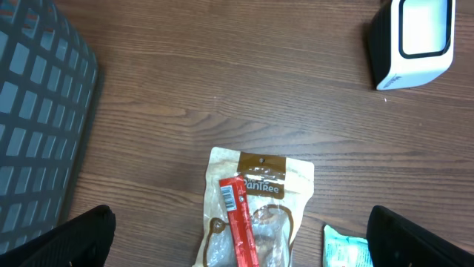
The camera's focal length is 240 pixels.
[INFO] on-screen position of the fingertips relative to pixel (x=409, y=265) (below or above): above
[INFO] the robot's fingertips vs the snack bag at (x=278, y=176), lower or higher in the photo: lower
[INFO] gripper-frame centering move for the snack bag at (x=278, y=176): 5.8 centimetres to the right and 13.2 centimetres down
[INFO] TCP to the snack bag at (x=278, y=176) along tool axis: 21.0 centimetres
